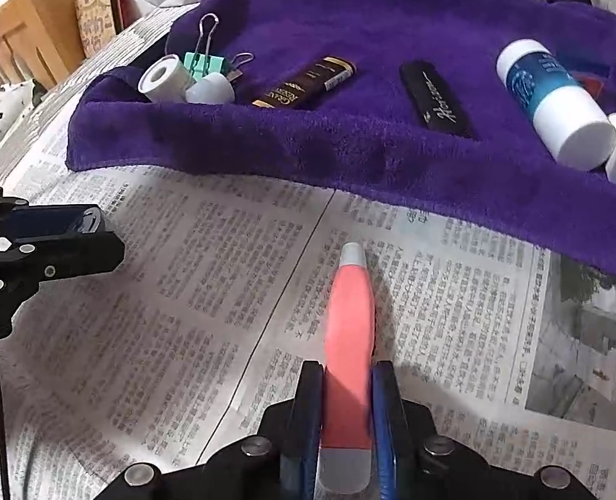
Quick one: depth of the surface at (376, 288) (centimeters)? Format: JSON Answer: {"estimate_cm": 14.0}
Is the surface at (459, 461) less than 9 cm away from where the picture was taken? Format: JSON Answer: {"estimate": true}
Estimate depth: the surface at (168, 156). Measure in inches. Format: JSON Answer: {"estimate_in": 7.5}
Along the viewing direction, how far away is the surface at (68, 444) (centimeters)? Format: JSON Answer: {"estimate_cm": 11.7}
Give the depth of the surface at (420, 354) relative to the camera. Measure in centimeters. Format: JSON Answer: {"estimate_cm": 12.3}
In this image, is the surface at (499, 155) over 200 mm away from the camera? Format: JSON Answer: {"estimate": false}
